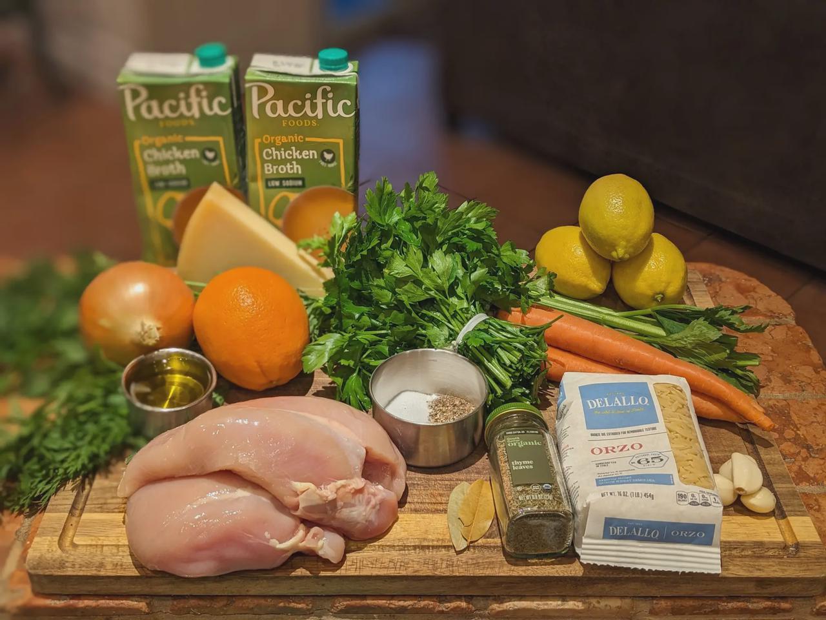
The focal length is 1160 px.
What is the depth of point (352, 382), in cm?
88.2
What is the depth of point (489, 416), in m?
0.864
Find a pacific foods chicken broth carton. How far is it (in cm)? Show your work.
Position in the image: (180, 137)
Edges: (164, 263), (198, 48)
Size in the image = √((198 - 164)² + (263 - 48)²) = 218 px
Actual size ≈ 17.9 cm
Depth = focal length × actual size / size in the image = 1160 × 17.9 / 218 = 95.2 cm
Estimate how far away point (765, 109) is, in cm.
70.2
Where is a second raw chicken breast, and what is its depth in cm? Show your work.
Position in the image: (289, 459)
Edges: (150, 442), (403, 476)
Size in the image = √((403 - 150)² + (476 - 442)²) = 255 px
Actual size ≈ 17.6 cm
Depth = focal length × actual size / size in the image = 1160 × 17.6 / 255 = 80.1 cm
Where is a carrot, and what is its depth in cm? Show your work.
Position in the image: (636, 357)
Edges: (502, 312), (772, 422)
Size in the image = √((772 - 502)² + (422 - 312)²) = 292 px
Actual size ≈ 23.0 cm
Depth = focal length × actual size / size in the image = 1160 × 23.0 / 292 = 91.4 cm
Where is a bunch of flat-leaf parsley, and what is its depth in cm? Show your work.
Position in the image: (424, 292)
Edges: (304, 245), (543, 327)
Size in the image = √((543 - 304)² + (327 - 245)²) = 253 px
Actual size ≈ 19.4 cm
Depth = focal length × actual size / size in the image = 1160 × 19.4 / 253 = 88.9 cm
